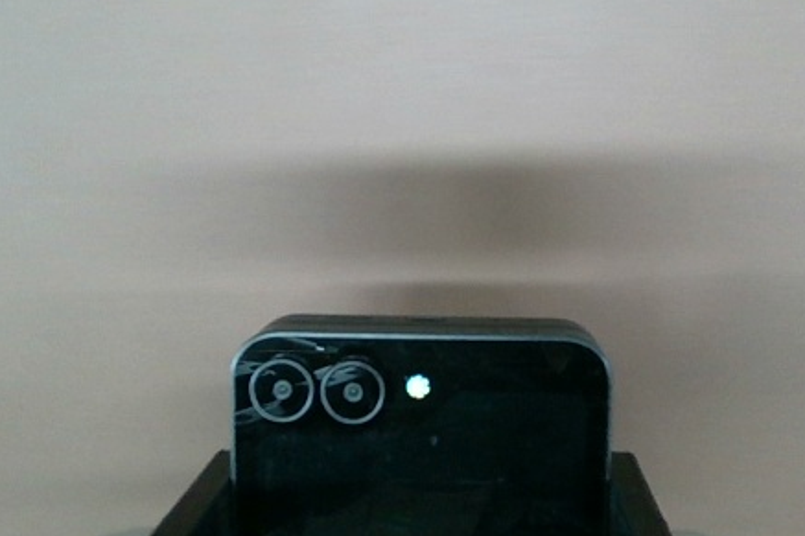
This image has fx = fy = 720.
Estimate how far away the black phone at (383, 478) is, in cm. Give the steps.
Physical size ~ 6.8 cm
Edge pixels: (234, 478), (606, 478)
Size in the image = 606 - 234 = 372 px
Depth = focal length * physical size / size in the image = 720 * 6.8 / 372 = 13.2 cm
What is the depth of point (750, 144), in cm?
21.0
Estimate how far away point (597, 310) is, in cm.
21.9
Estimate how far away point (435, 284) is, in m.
0.219
